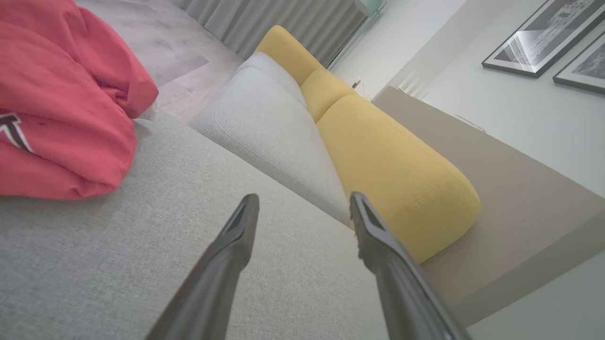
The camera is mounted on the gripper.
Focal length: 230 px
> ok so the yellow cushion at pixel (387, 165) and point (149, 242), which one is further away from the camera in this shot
The yellow cushion at pixel (387, 165)
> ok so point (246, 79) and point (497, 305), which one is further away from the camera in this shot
Point (246, 79)
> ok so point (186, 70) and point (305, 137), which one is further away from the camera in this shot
Point (186, 70)
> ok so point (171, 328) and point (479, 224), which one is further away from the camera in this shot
Point (479, 224)
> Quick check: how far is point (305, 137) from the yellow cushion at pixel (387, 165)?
Roughly 33.6 cm
